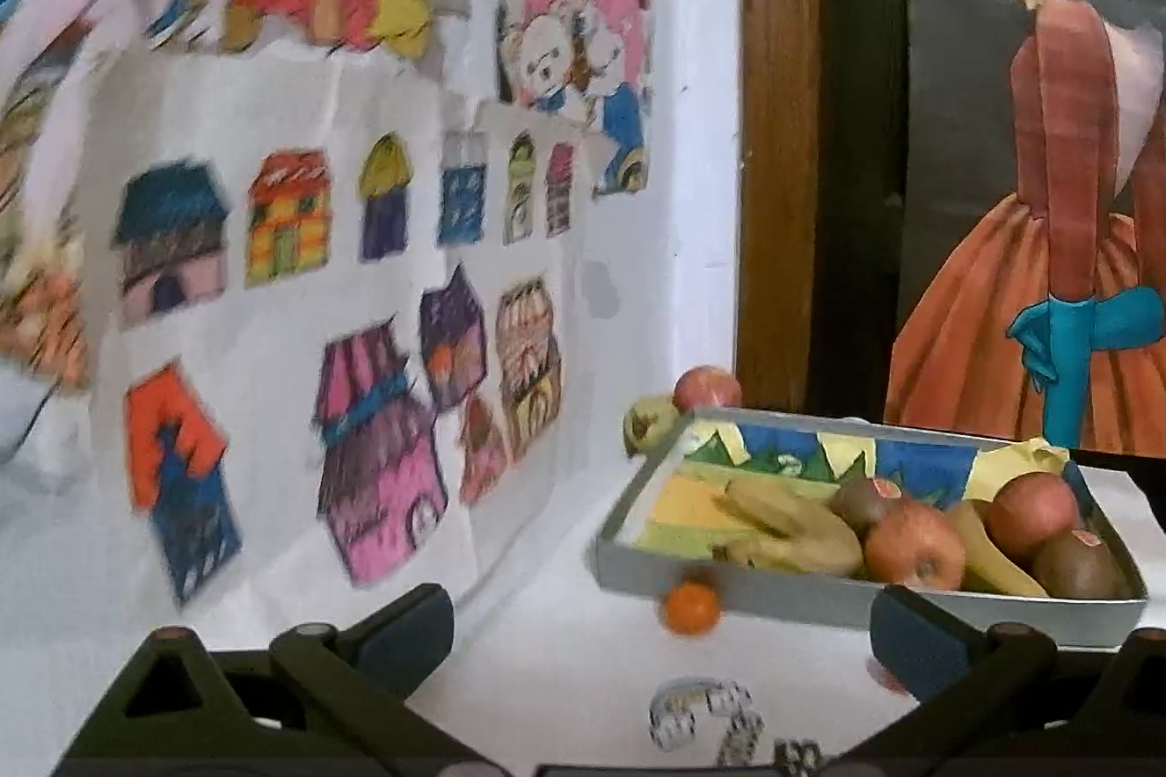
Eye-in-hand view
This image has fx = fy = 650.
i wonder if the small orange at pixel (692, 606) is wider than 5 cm nope
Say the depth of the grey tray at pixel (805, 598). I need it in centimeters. 35.5 cm
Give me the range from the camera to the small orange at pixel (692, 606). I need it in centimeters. 35.0 cm
